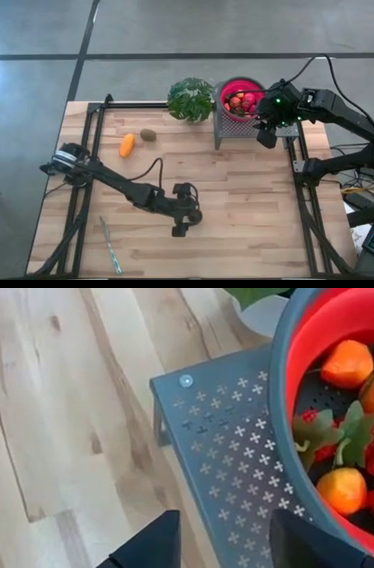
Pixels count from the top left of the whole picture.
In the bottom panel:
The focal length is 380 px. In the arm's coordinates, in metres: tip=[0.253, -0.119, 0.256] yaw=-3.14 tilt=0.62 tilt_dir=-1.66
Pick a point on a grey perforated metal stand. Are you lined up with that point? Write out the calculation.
Grey perforated metal stand: pixel (233, 433)
Going straight down, the gripper lands at: (191, 554)
Error right in the picture ≈ 0.022 m
Error up in the picture ≈ 0.076 m
Picture right, in the arm's axes = (cos(yaw), sin(yaw)) = (cos(-3.14), sin(-3.14)) = (-1.000, -0.002)
Picture up, in the arm's axes = (-sin(yaw), cos(yaw)) = (0.002, -1.000)
Move = error right × picture right + error up × picture up = 0.022 × (-1.000, -0.002) + 0.076 × (0.002, -1.000) = (-0.022, -0.076) m
Target = tip + move = (0.253, -0.119) + (-0.022, -0.076) = (0.231, -0.195) m
Distance to move = √((-0.022)² + (-0.076)²) = 0.079 m
Lined up (within 0.02 m)? 0.079 ≥ 0.02, so no
